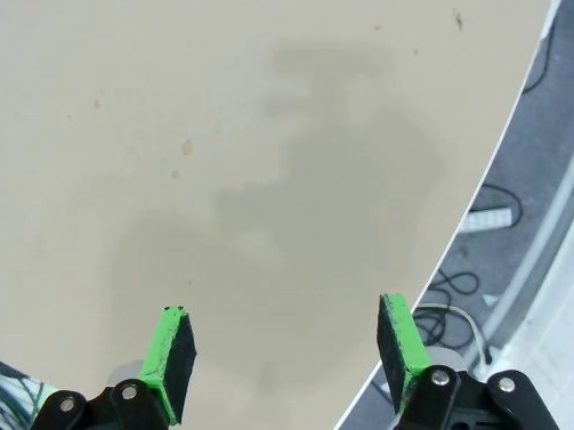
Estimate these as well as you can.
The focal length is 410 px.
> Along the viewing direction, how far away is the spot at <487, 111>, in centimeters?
29.1 centimeters
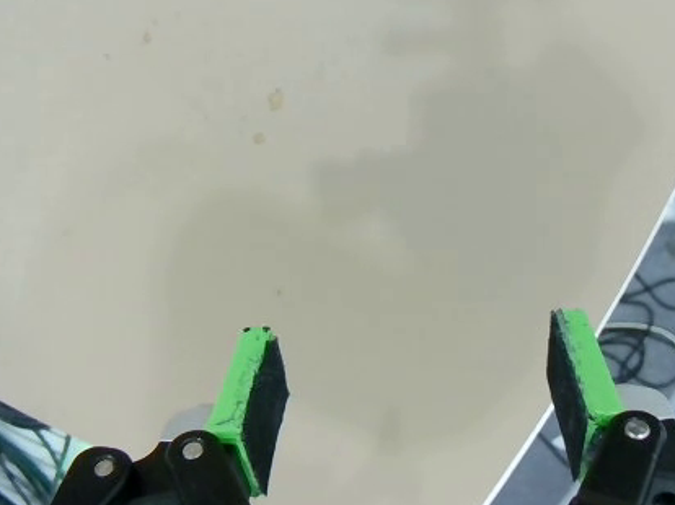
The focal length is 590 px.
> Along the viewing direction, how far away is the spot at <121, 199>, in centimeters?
32.4 centimeters
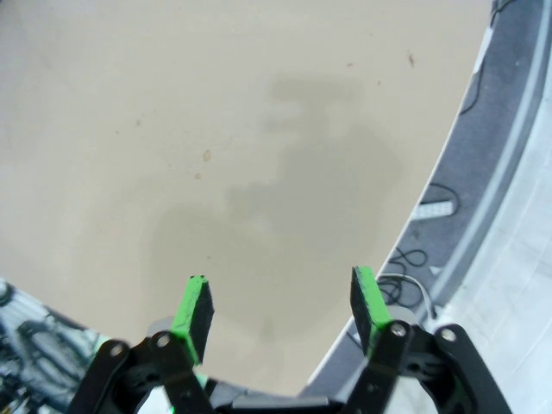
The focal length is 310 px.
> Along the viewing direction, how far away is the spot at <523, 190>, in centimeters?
107.4 centimeters
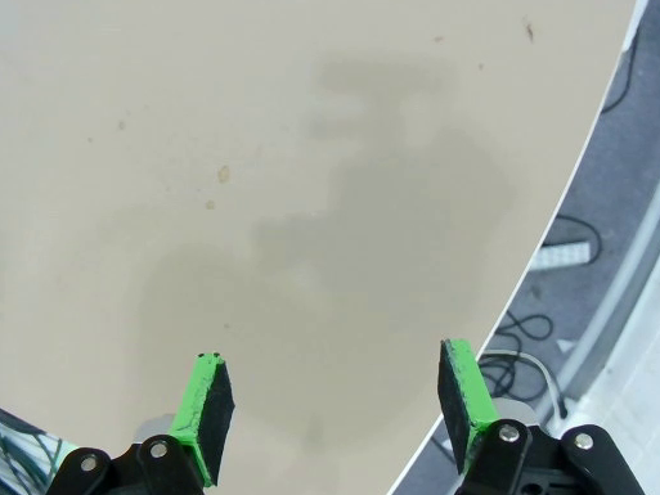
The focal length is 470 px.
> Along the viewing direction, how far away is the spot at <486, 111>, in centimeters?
28.5 centimeters
